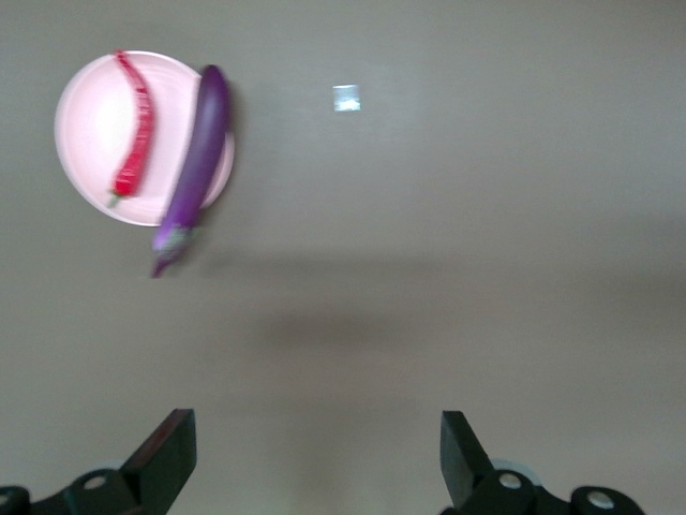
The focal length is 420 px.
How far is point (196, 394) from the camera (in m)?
0.586
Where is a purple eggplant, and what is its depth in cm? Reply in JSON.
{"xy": [173, 238], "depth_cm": 47.9}
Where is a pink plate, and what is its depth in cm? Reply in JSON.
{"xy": [97, 107], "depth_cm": 49.5}
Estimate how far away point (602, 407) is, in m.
0.609
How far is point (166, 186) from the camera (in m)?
0.522
